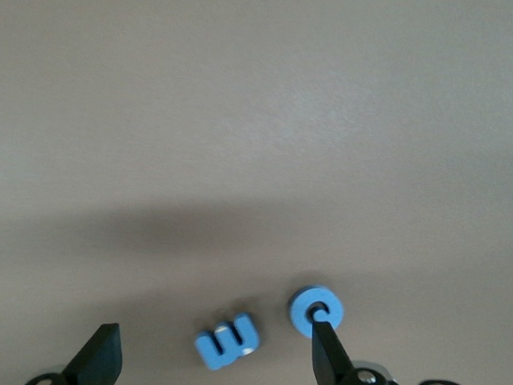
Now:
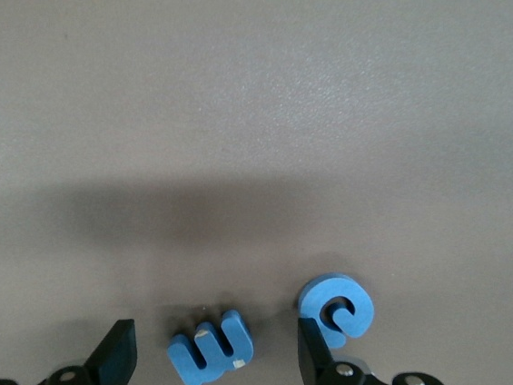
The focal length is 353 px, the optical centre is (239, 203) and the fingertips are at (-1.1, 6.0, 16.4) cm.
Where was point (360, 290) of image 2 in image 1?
[333, 297]
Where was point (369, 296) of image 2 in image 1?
[340, 301]
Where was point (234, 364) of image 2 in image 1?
[244, 351]
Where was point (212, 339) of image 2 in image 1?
[227, 332]
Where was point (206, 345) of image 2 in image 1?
[223, 337]
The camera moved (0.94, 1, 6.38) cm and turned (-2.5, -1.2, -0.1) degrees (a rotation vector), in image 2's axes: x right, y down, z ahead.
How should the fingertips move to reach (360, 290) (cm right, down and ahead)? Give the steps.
Match in image 1: (333, 297)
Lens distortion: small
Without the rotation = (333, 297) rotated by (2.5, 1.2, 0.1) degrees = (340, 281)
Parallax in x = 340 - 360 = -20 px
Pixels from centre = 340 - 239 = 101 px
Depth = (focal length * move right - pixels from centre * move ahead) / parallax = (353 * 0.94 - 101 * 6.38) / (-20) = (331.82 - 644.38) / (-20) = -312.56 / (-20) = 15.6 cm
Right of the camera = (x - centre x) * depth / focal length = (360 - 239) * 15.6 / 353 = 5.3 cm
Down from the camera = (y - centre y) * depth / focal length = (290 - 203) * 15.6 / 353 = 3.8 cm
Offset = (right, down, depth) - fingertips = (5.3, 3.8, 15.6) - (-1.1, 6.0, 16.4) = (6.4, -2.2, -0.8) cm
Would the fingertips close on that exact spot? no
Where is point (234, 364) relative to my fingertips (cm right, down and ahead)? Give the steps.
Match in image 1: (244, 351)
Lens distortion: small
Without the rotation = (244, 351) rotated by (2.5, 1.2, 0.1) degrees = (251, 333)
Parallax in y = 333 - 364 = -31 px
Pixels from centre = 333 - 203 = 130 px
Depth = (focal length * move down - pixels from centre * move ahead) / parallax = (353 * 1 - 130 * 6.38) / (-31) = (353 - 829.4) / (-31) = -476.4 / (-31) = 15.4 cm
Right of the camera = (x - centre x) * depth / focal length = (234 - 239) * 15.4 / 353 = -0.2 cm
Down from the camera = (y - centre y) * depth / focal length = (364 - 203) * 15.4 / 353 = 7.0 cm
Offset = (right, down, depth) - fingertips = (-0.2, 7.0, 15.4) - (-1.1, 6.0, 16.4) = (0.9, 1.0, -1.0) cm
Would the fingertips close on that exact spot? yes
